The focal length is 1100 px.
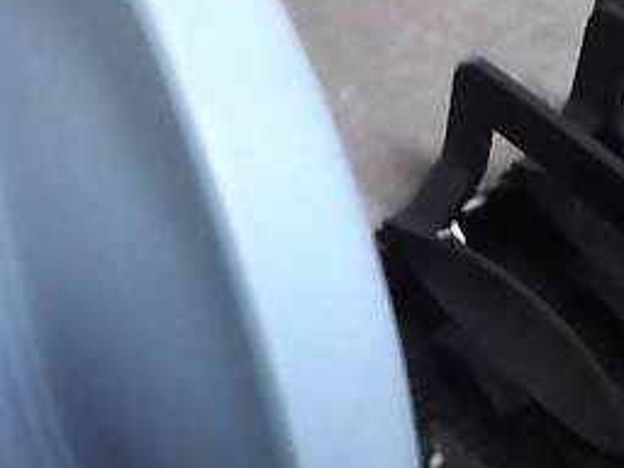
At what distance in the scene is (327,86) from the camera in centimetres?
41.7

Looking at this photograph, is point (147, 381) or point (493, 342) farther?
point (493, 342)

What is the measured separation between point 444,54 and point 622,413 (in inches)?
7.93

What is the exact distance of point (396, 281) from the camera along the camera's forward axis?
12.52 inches

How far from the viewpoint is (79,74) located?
170 millimetres

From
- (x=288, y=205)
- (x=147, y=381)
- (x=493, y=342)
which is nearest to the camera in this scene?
(x=288, y=205)

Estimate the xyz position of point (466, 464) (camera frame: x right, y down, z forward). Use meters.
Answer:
(0.017, 0.025, 0.118)

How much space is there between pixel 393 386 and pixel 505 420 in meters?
0.195

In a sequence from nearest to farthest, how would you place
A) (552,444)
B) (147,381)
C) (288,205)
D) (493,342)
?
(288,205) → (147,381) → (552,444) → (493,342)

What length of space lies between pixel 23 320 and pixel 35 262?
0.049 ft

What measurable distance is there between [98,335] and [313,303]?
0.355 ft

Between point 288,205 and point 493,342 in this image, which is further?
point 493,342

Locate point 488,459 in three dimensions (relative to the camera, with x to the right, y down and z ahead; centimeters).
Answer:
(4.4, 5.7, 27.4)

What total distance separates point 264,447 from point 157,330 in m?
0.031

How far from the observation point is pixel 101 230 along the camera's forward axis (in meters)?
0.180

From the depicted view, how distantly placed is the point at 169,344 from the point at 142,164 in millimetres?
29

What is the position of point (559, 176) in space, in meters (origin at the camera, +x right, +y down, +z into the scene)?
(0.063, -0.015, 0.278)

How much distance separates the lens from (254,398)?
0.154 m

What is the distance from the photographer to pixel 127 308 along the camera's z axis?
0.592ft

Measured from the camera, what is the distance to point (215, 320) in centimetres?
16.0

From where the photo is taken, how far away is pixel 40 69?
179mm

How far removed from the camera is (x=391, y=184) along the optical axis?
1.233ft
